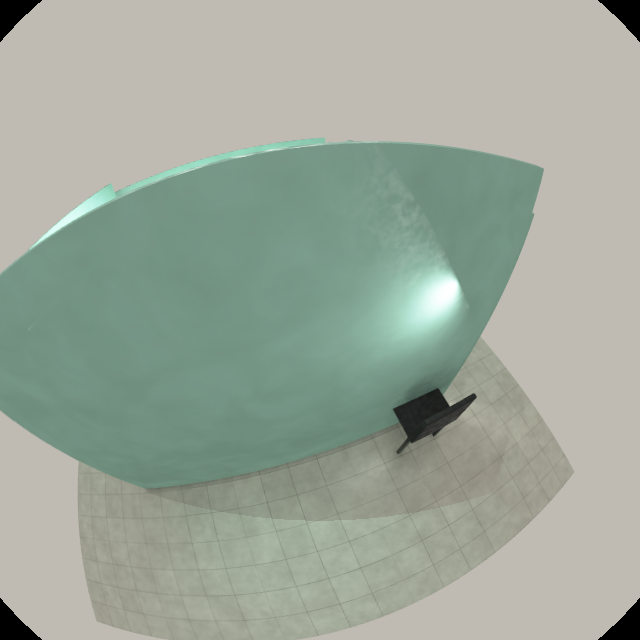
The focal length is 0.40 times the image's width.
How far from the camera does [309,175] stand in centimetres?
60.0

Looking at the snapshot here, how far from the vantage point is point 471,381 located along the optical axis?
2721 mm

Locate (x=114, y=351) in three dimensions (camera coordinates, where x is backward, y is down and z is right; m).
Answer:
(-0.738, 0.118, -0.772)

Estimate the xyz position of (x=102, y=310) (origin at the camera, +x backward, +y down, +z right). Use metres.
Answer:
(-0.620, -0.031, -0.708)

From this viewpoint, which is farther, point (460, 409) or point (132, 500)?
point (132, 500)

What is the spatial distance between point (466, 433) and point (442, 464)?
0.46 metres

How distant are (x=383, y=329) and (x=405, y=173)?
0.71m

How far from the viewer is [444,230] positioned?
87.8cm

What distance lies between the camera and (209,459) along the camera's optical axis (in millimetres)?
1664

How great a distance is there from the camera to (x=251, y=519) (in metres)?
1.83

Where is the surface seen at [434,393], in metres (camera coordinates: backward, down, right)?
(-2.116, 0.674, 1.049)

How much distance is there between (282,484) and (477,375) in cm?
260.8

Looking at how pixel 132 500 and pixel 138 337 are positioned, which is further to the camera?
pixel 132 500

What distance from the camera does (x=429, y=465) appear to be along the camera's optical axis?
2.11 m

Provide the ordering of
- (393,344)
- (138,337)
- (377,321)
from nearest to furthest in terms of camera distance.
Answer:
(138,337) → (377,321) → (393,344)

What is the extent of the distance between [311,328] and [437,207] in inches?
26.37

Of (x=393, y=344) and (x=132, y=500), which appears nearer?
(x=393, y=344)

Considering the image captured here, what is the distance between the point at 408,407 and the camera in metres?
2.05

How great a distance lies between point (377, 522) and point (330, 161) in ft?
8.55

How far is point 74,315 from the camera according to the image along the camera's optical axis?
0.58 metres

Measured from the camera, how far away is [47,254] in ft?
1.38

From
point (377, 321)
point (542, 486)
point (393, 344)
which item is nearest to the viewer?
point (377, 321)

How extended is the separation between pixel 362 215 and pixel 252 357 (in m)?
0.68
